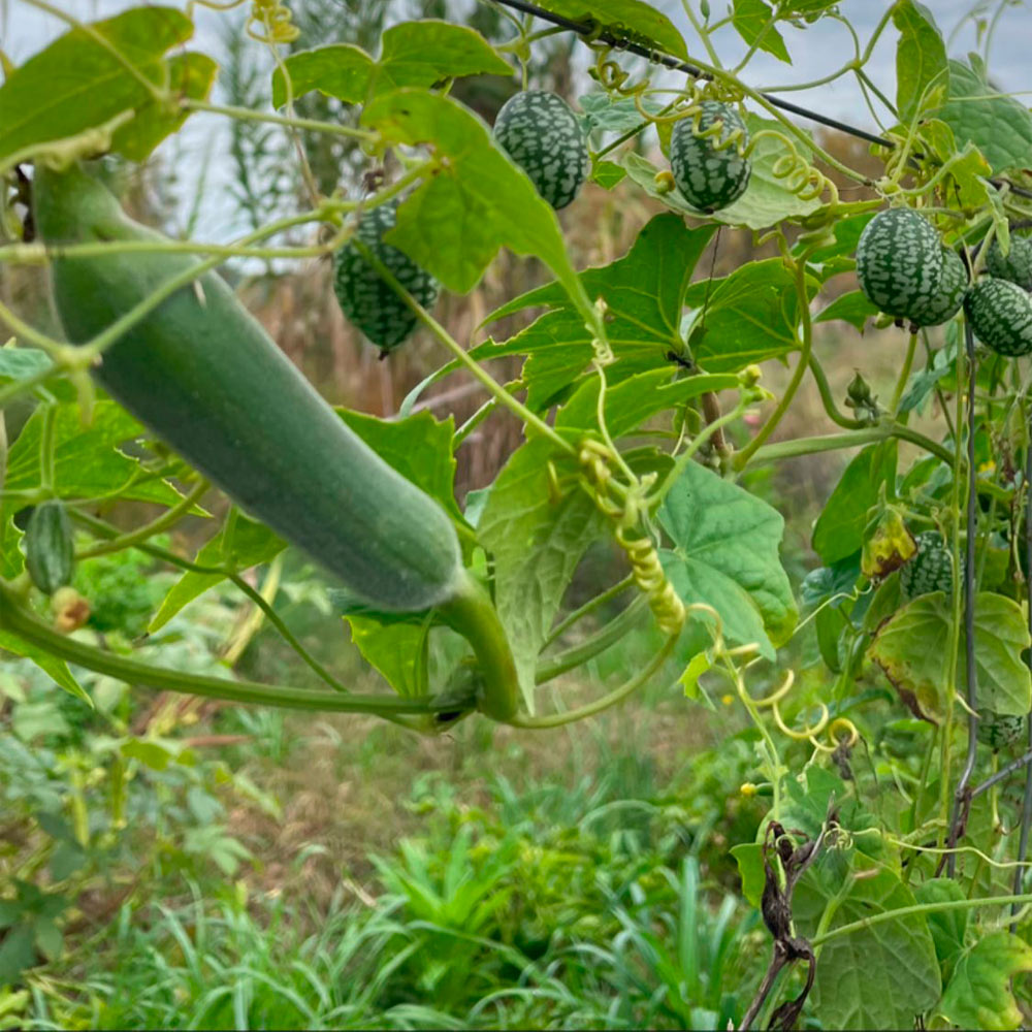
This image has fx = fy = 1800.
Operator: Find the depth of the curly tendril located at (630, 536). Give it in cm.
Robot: About 44.3 cm.
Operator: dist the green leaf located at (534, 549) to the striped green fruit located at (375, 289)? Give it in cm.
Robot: About 7.4 cm.
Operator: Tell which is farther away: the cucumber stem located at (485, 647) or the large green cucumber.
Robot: The cucumber stem.
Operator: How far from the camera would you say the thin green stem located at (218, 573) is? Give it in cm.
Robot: About 44.3 cm.
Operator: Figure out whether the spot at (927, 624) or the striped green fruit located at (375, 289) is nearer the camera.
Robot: The striped green fruit located at (375, 289).
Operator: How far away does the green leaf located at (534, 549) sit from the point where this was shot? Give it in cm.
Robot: About 42.5 cm.
